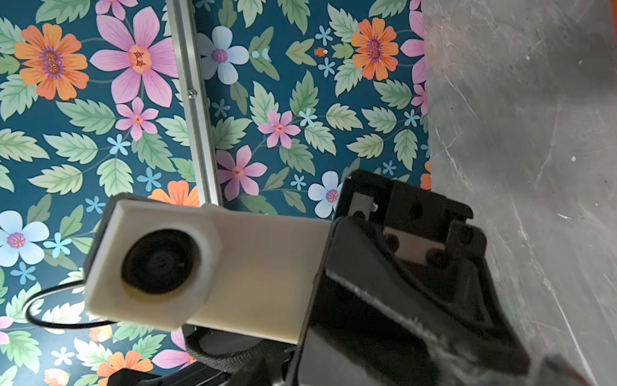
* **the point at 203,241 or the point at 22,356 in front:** point at 203,241
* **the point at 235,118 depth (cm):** 68.5
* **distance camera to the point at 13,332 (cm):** 76.4
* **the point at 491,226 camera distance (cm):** 42.2
